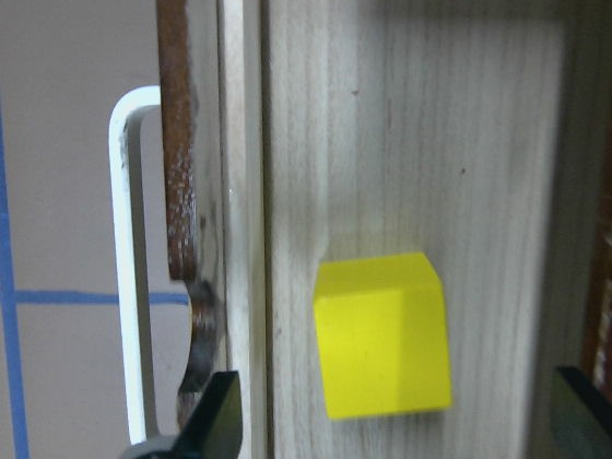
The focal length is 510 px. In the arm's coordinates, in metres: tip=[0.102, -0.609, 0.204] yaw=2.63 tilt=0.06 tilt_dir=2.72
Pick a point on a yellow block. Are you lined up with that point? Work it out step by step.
Yellow block: pixel (377, 306)
Going straight down, the gripper lands at: (381, 343)
Gap right in the picture: about -0.001 m
Gap up in the picture: about 0.014 m
Picture right, in the arm's axes = (cos(yaw), sin(yaw)) = (cos(2.63), sin(2.63)) = (-0.872, 0.490)
Picture up, in the arm's axes = (-sin(yaw), cos(yaw)) = (-0.490, -0.872)
Move = gap right * picture right + gap up * picture up = -0.001 * (-0.872, 0.490) + 0.014 * (-0.490, -0.872) = (-0.006, -0.013) m
New position = tip + move = (0.102, -0.609) + (-0.006, -0.013) = (0.096, -0.622) m
Length of the move = sqrt((-0.006)^2 + (-0.013)^2) = 0.014 m
Lined up (within 0.02 m)? 0.014 < 0.02, so yes
